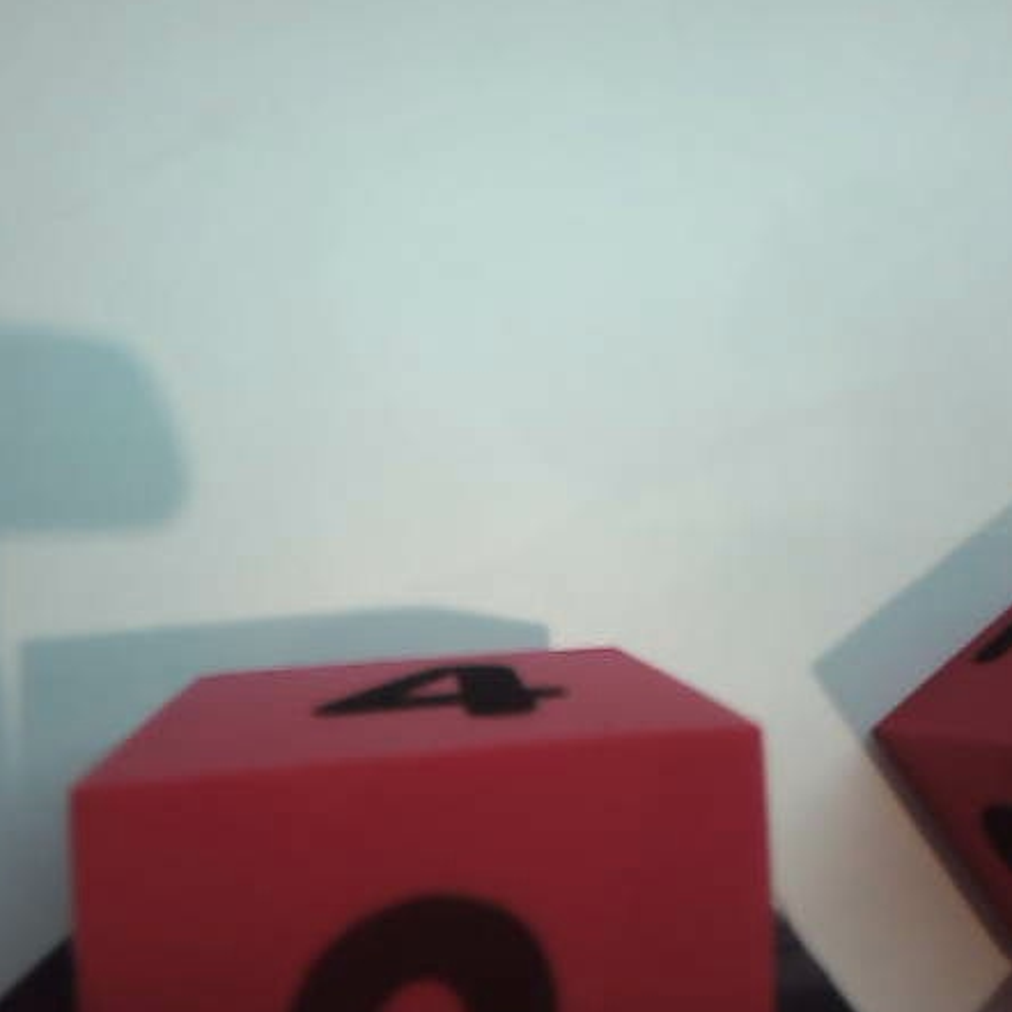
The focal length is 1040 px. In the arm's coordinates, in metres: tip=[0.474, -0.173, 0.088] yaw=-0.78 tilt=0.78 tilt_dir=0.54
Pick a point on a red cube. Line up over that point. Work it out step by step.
Red cube: pixel (508, 843)
Spot straight below the gripper: (447, 901)
Gap right in the picture ≈ 0.000 m
Gap up in the picture ≈ 0.007 m
Picture right, in the arm's axes = (cos(yaw), sin(yaw)) = (cos(-0.78), sin(-0.78)) = (0.711, -0.703)
Picture up, in the arm's axes = (-sin(yaw), cos(yaw)) = (0.703, 0.711)
Move = gap right · picture right + gap up · picture up = 0.000 · (0.711, -0.703) + 0.007 · (0.703, 0.711) = (0.005, 0.005) m
New position = tip + move = (0.474, -0.173) + (0.005, 0.005) = (0.479, -0.168) m
Distance to move = √(0.005² + 0.005²) = 0.007 m
Lined up to begin with (within 0.02 m)? 0.007 < 0.02, so yes
